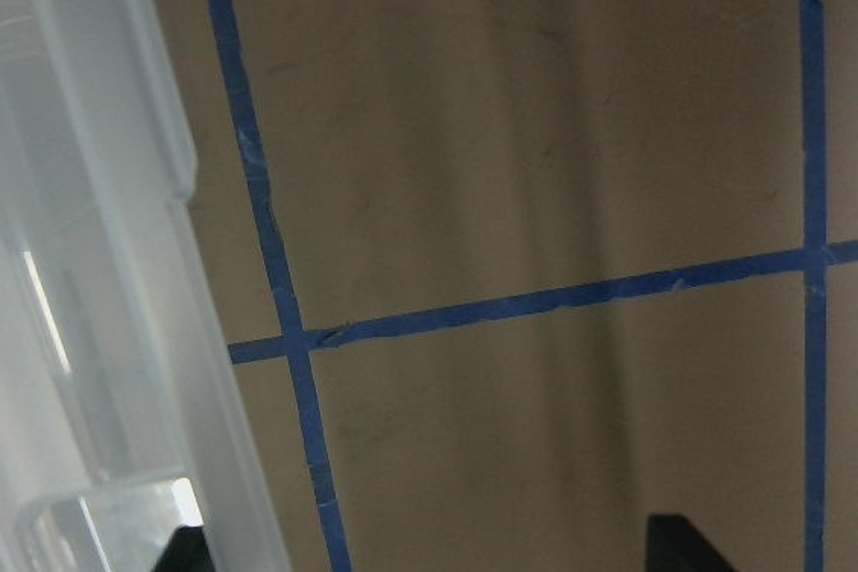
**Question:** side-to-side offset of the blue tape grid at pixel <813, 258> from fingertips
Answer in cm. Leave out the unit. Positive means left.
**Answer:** -18

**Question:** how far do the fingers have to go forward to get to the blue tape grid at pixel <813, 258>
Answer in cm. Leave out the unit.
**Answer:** 16

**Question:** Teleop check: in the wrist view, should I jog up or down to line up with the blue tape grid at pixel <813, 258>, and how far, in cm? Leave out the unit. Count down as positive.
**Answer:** -5

